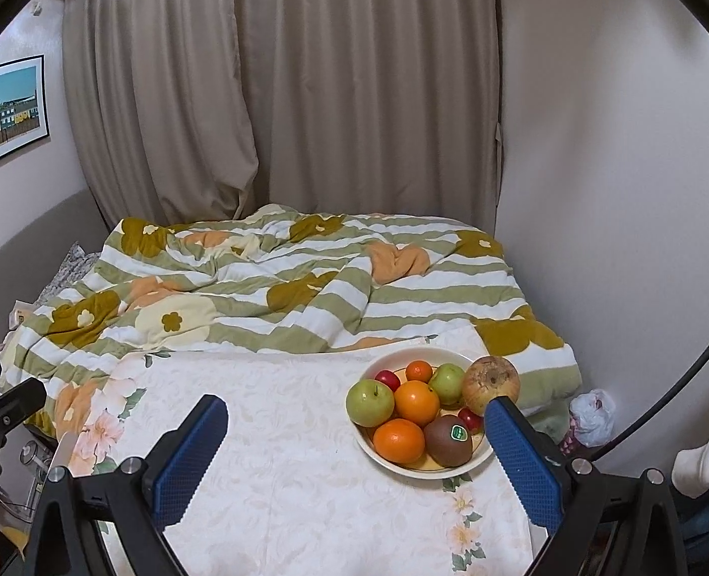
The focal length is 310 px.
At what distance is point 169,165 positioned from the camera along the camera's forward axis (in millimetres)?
1200

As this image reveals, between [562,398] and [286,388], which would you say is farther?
[562,398]

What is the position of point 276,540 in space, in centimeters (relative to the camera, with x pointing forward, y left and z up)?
(23.9, 8.4, -26.6)

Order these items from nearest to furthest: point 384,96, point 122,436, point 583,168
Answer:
point 122,436, point 583,168, point 384,96

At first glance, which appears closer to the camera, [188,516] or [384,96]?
[188,516]

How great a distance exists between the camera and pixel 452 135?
126.7 cm

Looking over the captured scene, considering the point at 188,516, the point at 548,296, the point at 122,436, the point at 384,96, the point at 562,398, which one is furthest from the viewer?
the point at 384,96

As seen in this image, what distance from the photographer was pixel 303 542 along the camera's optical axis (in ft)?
0.785

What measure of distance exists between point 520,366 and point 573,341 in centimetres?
41.6

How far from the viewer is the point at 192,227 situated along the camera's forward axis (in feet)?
4.276

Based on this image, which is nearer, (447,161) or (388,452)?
(388,452)

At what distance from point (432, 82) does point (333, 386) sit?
4.327ft

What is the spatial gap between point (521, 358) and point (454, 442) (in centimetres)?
35.4

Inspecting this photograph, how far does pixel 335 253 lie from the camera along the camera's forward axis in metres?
1.080

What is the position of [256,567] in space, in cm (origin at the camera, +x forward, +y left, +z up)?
(21.0, 10.3, -28.7)

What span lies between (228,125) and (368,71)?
633 mm

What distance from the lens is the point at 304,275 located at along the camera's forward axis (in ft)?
3.142

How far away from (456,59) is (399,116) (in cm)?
39.2

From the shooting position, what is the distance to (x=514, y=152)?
1068 millimetres

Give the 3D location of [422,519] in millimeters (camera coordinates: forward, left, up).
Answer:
(257, -74, -246)

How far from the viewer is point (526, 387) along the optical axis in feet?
1.730

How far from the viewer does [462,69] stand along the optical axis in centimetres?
104.1

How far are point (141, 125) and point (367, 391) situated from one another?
153.7cm
